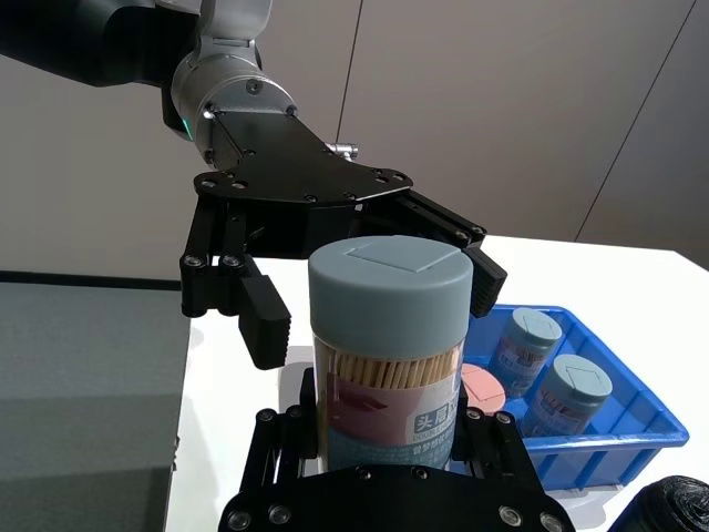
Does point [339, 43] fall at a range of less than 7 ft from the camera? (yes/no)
yes
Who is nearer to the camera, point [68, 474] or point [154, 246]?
point [68, 474]
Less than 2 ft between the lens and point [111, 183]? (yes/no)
no
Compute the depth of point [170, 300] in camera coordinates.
4.7 ft
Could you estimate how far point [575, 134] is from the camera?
4.8 ft
